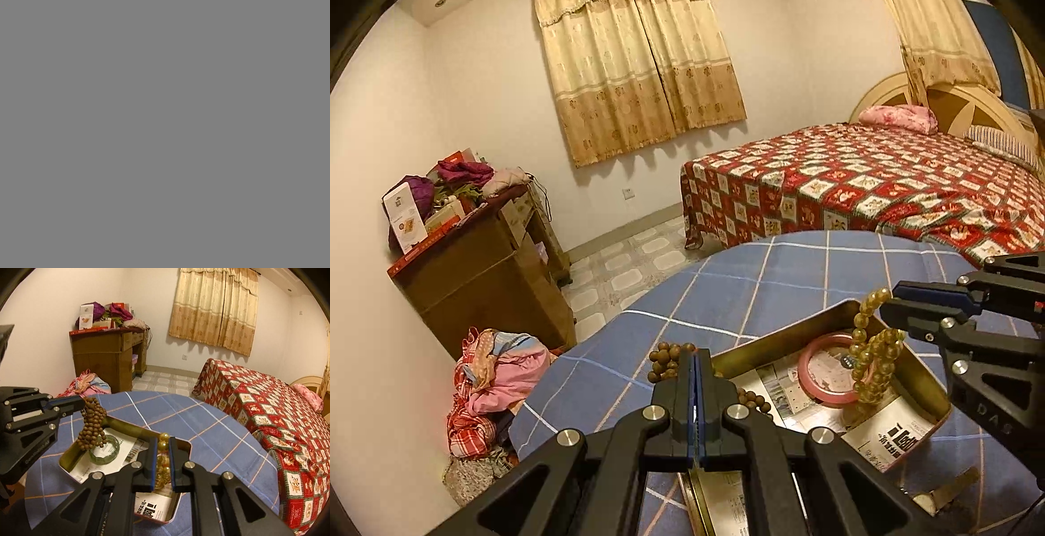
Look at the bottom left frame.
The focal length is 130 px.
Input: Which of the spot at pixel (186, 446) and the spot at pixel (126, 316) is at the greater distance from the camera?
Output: The spot at pixel (126, 316) is the farther one.
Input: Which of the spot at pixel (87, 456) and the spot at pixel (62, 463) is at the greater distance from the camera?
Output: The spot at pixel (87, 456) is the farther one.
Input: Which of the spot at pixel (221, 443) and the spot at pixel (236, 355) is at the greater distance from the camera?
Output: The spot at pixel (236, 355) is the farther one.
